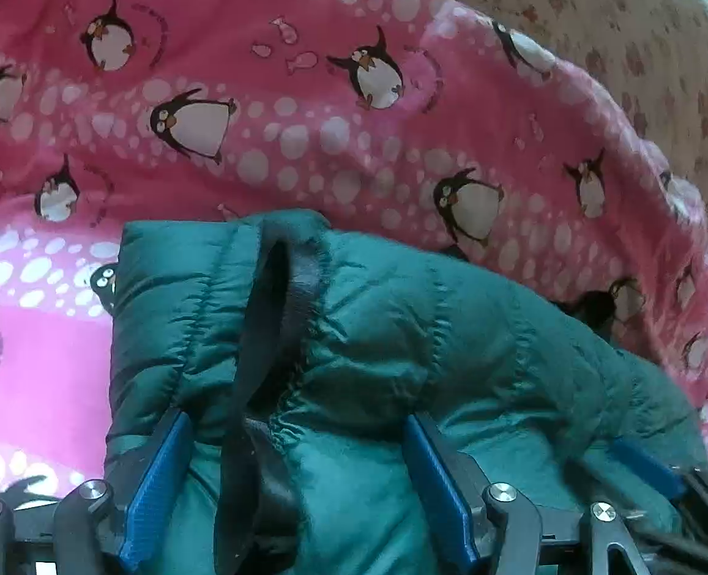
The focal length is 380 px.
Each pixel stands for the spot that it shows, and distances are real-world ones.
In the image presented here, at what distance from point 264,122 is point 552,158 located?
20.5 cm

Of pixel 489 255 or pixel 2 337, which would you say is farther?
pixel 489 255

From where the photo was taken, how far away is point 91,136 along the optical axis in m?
0.193

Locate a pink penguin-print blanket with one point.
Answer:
(178, 110)

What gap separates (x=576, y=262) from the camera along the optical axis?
0.273 m

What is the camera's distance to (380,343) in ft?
0.352

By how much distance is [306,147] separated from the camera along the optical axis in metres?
0.222

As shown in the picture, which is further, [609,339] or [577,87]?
[609,339]

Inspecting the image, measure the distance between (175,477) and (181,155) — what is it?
0.636ft

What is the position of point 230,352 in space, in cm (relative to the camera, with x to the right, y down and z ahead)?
(-3.8, 2.0, 11.1)

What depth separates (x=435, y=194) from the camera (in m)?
0.247

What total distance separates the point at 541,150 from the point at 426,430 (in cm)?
23.1

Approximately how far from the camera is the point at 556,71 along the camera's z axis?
202mm

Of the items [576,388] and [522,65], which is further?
[522,65]

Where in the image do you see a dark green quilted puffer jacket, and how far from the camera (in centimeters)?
[362, 367], 10.3 centimeters

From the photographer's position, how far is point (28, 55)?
0.157 m

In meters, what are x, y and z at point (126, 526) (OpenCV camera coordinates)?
(-0.044, 0.048, 0.054)

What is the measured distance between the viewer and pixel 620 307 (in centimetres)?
29.4

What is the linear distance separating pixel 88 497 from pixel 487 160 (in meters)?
0.272
